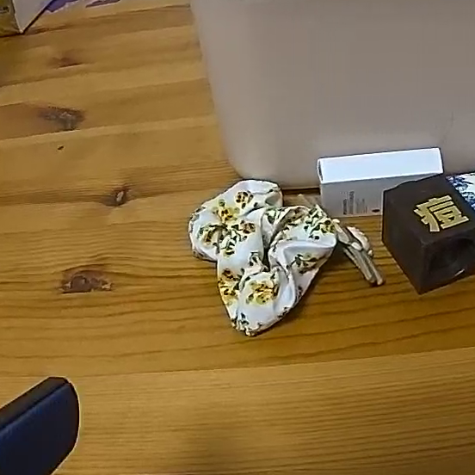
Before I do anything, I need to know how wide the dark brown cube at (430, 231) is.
43 mm
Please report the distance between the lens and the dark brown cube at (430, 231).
266 mm
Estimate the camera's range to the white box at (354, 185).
300 mm
